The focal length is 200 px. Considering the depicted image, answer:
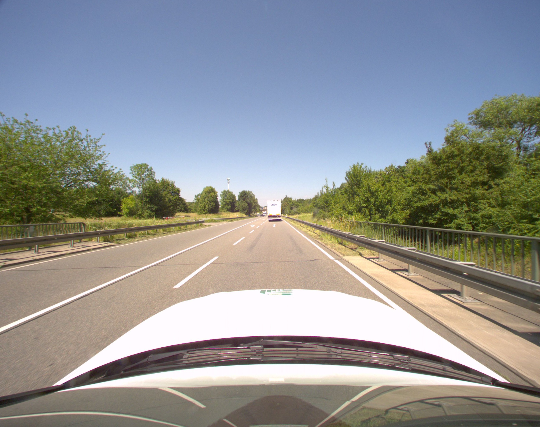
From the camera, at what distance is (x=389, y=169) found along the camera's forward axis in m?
40.4

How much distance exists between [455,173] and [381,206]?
6.54m

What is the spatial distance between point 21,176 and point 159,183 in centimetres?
3720

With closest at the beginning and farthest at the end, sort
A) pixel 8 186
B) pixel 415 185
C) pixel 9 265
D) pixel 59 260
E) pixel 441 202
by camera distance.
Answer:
pixel 9 265, pixel 59 260, pixel 8 186, pixel 441 202, pixel 415 185

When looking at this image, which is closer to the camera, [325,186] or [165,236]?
[165,236]

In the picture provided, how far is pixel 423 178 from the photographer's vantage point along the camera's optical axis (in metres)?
16.6

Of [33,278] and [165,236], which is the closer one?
[33,278]

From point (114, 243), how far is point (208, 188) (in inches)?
2576

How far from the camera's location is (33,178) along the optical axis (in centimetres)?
1148

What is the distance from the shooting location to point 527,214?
38.4 feet

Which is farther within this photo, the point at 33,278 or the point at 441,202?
the point at 441,202

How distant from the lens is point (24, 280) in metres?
4.99

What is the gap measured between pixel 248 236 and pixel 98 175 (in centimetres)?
1426

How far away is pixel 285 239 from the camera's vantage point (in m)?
11.8

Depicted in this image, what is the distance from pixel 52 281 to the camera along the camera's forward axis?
4927mm

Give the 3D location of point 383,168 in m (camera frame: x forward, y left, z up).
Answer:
(50.22, -28.63, 11.04)

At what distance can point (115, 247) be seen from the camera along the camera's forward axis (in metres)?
9.95

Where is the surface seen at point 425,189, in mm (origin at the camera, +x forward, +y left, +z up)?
(17727, -13880, 2120)

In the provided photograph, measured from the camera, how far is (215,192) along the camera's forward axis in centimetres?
7806

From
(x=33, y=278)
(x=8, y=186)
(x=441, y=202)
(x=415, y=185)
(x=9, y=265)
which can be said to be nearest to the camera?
(x=33, y=278)

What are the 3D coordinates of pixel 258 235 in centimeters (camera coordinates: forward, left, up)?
(1431, 80, -152)

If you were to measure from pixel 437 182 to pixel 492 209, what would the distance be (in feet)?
14.0

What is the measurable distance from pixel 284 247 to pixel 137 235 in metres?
10.6
